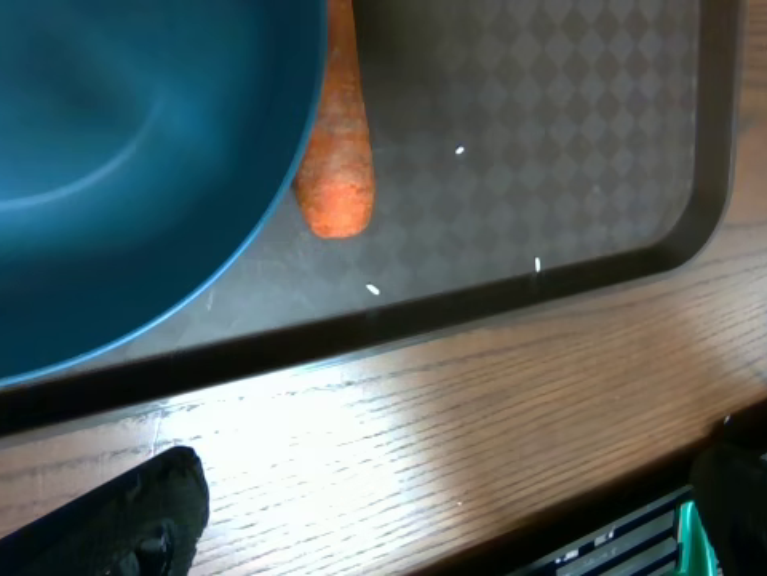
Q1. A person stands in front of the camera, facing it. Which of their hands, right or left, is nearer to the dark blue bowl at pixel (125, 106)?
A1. Right

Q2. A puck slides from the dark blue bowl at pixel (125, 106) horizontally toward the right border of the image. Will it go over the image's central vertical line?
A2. Yes

